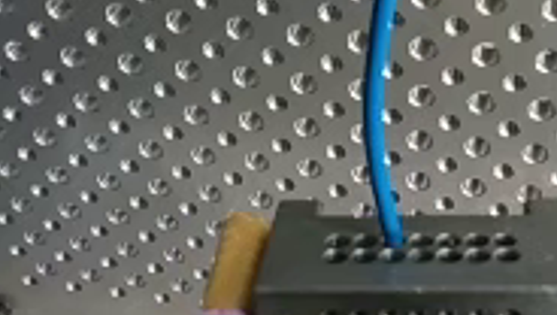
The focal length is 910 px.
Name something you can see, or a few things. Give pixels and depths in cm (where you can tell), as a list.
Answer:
- connector [419,301]: 10.7 cm
- blue cable [379,59]

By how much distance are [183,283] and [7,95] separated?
0.364ft

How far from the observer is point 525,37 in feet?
0.89

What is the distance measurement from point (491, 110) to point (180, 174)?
12.2cm

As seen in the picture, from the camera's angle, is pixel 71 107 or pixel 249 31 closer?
pixel 249 31

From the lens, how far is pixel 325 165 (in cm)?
32.8

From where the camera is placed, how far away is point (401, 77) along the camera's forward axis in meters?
0.29

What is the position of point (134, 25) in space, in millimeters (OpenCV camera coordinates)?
(-46, -43, 305)

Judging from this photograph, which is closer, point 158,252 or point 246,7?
point 246,7

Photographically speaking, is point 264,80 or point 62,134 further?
point 62,134

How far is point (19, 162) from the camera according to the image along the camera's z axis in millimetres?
366

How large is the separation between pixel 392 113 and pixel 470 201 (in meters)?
0.05

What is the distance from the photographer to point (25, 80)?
1.098 feet

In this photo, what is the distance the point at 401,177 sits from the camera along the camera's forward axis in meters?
0.32

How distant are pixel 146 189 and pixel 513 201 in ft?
0.46

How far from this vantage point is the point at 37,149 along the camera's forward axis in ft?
1.18

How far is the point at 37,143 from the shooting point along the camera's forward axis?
0.36m

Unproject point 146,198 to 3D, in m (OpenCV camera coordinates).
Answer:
(-0.050, 0.015, 0.363)
